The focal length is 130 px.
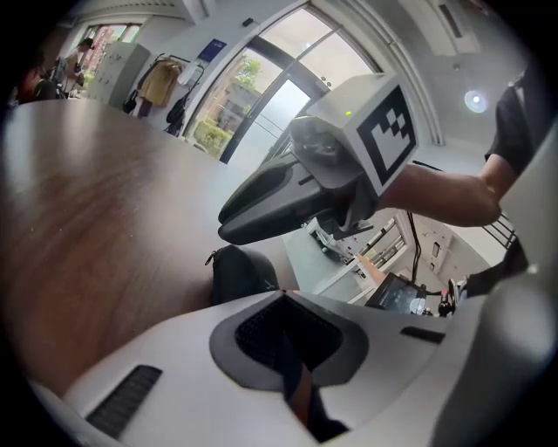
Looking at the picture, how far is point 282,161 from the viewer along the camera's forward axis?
0.449 feet

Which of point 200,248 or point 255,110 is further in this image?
point 255,110

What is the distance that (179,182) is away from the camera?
238 mm

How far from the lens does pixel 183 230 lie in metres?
0.167

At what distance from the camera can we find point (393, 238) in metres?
4.051

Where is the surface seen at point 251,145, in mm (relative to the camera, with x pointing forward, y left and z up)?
(2296, 592, 1555)

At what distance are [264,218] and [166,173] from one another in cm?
28.7

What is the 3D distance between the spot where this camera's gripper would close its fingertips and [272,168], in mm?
120

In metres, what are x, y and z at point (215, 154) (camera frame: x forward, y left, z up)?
(2.290, 1.322, 1.408)

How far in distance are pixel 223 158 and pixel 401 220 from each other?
567.1 cm

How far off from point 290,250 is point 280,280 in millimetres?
1958

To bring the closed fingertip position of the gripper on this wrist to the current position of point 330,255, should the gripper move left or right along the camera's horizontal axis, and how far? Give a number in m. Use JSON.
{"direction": "right", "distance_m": 1.207}

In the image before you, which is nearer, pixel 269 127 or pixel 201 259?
pixel 201 259

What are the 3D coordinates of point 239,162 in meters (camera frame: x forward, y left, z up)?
(2.435, 0.857, 1.259)

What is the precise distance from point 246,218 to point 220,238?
0.111m

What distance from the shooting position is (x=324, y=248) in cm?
288.2

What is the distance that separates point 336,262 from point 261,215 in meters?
3.322

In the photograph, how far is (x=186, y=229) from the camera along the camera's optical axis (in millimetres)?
171

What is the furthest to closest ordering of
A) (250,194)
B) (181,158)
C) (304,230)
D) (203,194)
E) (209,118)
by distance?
(304,230), (209,118), (181,158), (203,194), (250,194)

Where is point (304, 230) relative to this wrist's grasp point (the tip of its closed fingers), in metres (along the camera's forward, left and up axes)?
(3.142, -0.557, -0.084)

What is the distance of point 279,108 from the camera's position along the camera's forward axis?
2.000 metres

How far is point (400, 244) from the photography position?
13.318 feet

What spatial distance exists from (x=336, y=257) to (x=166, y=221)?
3555 mm

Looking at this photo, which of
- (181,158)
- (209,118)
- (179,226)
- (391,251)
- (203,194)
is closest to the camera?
(179,226)

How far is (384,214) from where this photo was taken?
3335 mm

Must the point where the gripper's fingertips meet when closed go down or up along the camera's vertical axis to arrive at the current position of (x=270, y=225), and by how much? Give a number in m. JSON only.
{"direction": "up", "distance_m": 0.053}

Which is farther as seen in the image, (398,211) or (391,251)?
(391,251)
